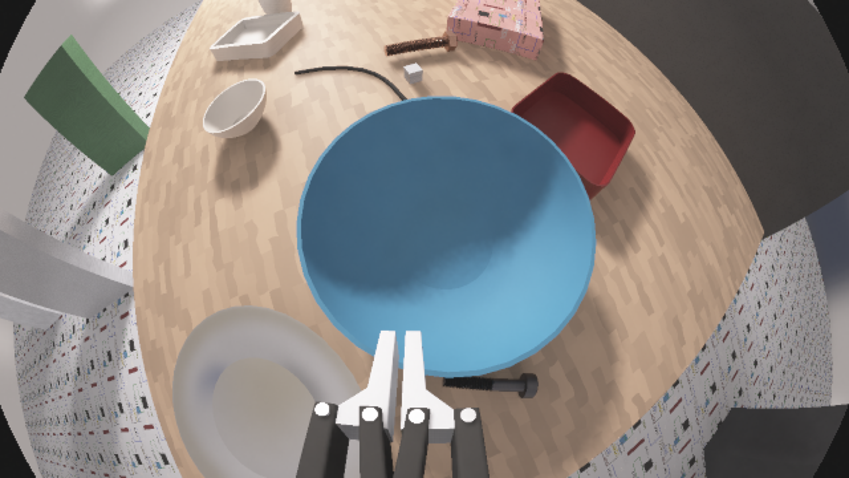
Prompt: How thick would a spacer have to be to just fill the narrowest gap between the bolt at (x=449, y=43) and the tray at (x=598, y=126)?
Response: roughly 12 centimeters

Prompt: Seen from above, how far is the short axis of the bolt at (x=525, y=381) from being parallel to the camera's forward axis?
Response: roughly 8 deg

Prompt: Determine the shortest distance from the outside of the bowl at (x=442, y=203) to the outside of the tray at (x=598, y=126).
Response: roughly 3 centimeters

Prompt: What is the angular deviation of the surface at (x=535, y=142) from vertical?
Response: roughly 13 deg

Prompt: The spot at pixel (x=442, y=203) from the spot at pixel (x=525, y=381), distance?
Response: roughly 15 centimeters

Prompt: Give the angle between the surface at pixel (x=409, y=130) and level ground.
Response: roughly 64 deg

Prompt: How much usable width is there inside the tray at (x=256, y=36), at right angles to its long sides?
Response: roughly 8 centimeters

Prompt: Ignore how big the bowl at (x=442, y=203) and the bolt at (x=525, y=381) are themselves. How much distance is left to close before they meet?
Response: roughly 3 centimeters

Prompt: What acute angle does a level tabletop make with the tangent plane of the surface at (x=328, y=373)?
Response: roughly 17 deg

